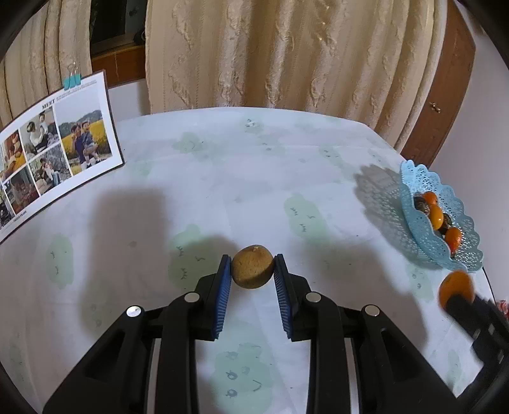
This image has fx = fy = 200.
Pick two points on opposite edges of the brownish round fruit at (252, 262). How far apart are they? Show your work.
Physical size ≈ 2.8 cm
Edge pixels: (250, 288), (254, 244)
Size in the image = √((254 - 250)² + (288 - 244)²) = 44 px
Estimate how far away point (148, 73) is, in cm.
33.0
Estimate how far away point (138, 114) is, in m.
0.497
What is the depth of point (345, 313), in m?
0.070
